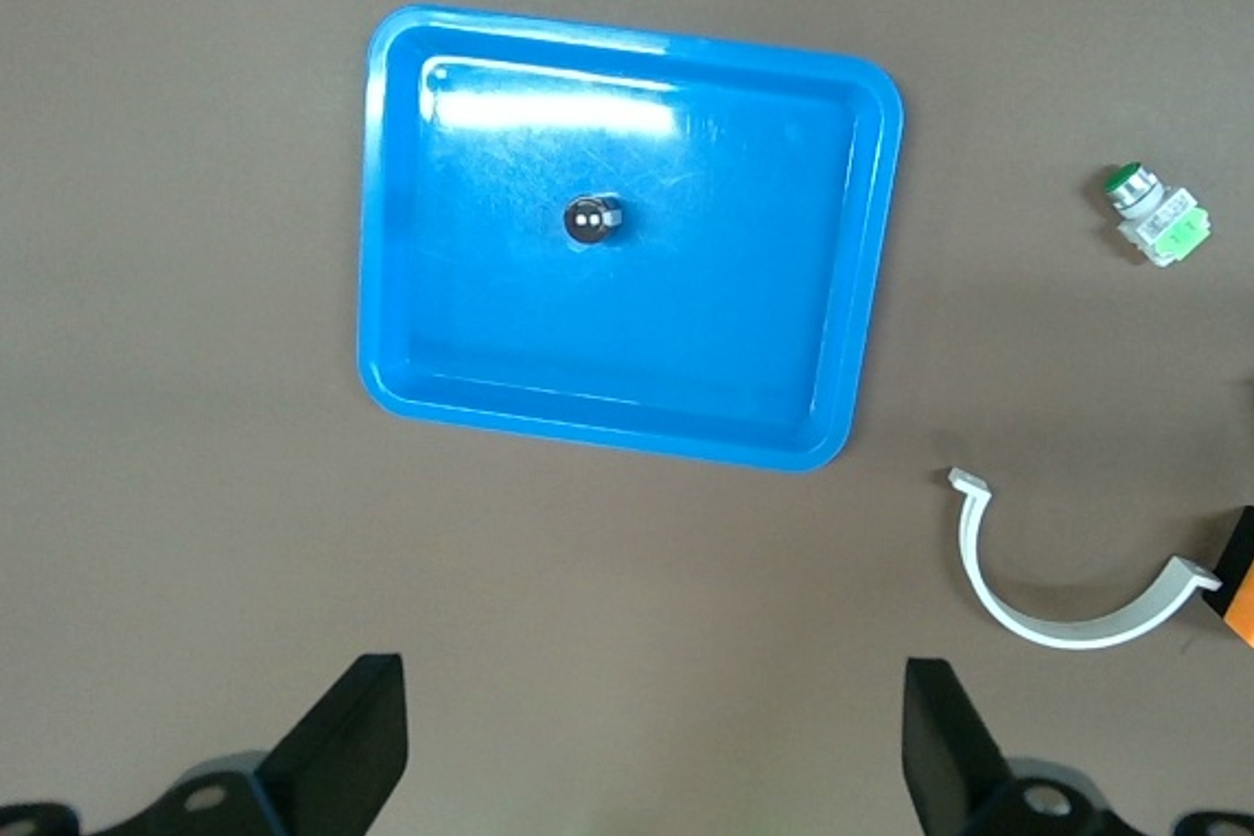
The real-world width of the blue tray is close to 33.2 centimetres.
